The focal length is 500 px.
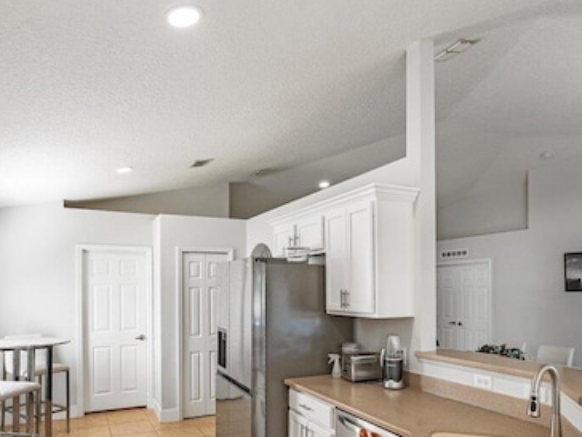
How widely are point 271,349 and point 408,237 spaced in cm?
120

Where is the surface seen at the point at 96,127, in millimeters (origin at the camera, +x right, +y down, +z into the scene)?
(-1308, -605, 3428)

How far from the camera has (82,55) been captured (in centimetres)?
242

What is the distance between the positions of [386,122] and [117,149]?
2.43 m

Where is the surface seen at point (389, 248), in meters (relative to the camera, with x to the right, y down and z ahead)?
(0.64, 0.20, 3.22)

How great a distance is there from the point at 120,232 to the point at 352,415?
4328 millimetres

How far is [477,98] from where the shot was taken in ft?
15.9

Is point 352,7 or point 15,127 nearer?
point 352,7

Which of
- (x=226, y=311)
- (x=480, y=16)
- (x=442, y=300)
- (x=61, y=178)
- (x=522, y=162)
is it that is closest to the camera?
(x=480, y=16)

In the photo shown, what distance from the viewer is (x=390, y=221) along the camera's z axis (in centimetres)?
323

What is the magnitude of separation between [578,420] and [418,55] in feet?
7.45

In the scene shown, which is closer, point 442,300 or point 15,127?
point 15,127

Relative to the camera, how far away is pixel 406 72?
3.42m

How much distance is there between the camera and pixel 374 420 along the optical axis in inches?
95.7

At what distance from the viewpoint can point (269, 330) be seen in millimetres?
3368

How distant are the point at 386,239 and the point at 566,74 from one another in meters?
2.30

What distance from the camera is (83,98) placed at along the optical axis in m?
2.91

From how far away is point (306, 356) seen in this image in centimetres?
349

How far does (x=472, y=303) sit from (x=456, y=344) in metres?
0.79

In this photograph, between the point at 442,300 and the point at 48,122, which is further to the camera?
the point at 442,300

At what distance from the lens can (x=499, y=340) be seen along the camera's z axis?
7378 mm

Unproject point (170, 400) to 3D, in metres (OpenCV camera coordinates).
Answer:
(-1.38, 2.09, 5.55)

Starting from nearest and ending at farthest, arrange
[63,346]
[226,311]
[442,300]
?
[226,311] → [63,346] → [442,300]
